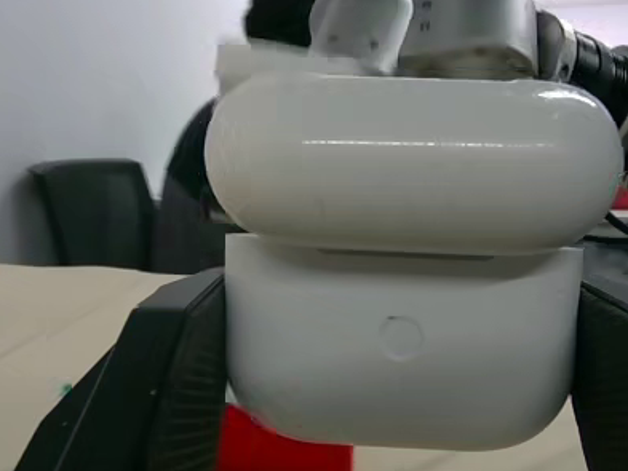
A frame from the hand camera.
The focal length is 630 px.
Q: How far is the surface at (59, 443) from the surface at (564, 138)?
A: 66 mm
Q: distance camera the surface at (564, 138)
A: 75 mm
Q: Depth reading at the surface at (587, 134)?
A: 76 mm
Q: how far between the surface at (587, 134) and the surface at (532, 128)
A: 7 mm
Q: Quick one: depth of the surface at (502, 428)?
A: 83 mm
